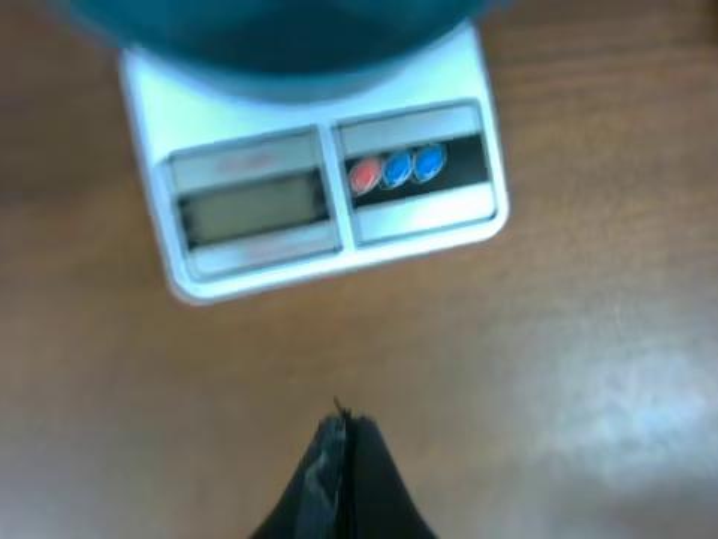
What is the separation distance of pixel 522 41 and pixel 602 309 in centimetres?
14.2

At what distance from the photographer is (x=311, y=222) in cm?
21.5

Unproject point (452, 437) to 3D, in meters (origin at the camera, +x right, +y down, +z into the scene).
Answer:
(0.045, 0.082, 0.235)

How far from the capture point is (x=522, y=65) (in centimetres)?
24.5

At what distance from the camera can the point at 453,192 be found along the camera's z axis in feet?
0.73

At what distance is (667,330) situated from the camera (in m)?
0.25

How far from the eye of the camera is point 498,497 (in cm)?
23.7

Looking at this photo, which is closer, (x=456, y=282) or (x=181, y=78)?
(x=181, y=78)

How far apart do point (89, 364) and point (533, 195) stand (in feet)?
0.74

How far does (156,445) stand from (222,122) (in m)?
0.15

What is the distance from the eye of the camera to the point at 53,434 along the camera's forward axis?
0.711 feet

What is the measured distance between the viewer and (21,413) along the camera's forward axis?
0.707ft

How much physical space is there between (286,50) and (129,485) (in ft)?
0.66

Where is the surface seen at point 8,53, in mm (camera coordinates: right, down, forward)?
(-161, -99, 221)

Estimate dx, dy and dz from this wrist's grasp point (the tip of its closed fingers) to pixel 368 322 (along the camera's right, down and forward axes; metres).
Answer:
(0.006, -0.008, 0.138)

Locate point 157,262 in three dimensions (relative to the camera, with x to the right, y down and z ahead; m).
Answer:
(-0.093, -0.003, 0.224)

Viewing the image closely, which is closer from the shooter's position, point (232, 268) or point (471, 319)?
point (232, 268)

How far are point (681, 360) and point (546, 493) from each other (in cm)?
9.8

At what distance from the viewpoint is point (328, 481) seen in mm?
67

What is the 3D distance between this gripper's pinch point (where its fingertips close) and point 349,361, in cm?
13.7

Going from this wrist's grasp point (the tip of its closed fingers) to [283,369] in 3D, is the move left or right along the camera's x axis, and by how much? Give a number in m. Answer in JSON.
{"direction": "left", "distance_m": 0.034}

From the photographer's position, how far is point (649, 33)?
0.25 m

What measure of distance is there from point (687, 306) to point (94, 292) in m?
0.29

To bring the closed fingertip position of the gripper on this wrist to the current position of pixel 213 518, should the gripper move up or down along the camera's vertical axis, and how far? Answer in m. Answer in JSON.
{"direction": "down", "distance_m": 0.081}
